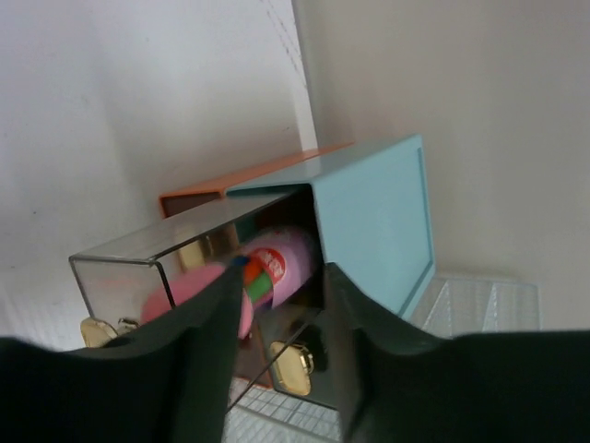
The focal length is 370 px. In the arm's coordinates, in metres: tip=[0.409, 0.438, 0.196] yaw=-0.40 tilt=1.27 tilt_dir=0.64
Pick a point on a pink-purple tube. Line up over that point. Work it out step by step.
Pink-purple tube: pixel (286, 263)
Where the gripper would land: (77, 269)
Gap right in the picture ≈ 0.044 m
Gap up in the picture ≈ 0.002 m
Picture right, in the arm's axes = (cos(yaw), sin(yaw)) = (cos(-0.40), sin(-0.40)) = (0.921, -0.389)
Picture up, in the arm's axes = (-sin(yaw), cos(yaw)) = (0.389, 0.921)
Move = gap right · picture right + gap up · picture up = 0.044 · (0.921, -0.389) + 0.002 · (0.389, 0.921) = (0.041, -0.015) m
New position = tip + move = (0.409, 0.438) + (0.041, -0.015) = (0.450, 0.423) m
Distance to move = √(0.041² + (-0.015)²) = 0.044 m
Lined up before moving (within 0.02 m)? 0.044 ≥ 0.02, so no
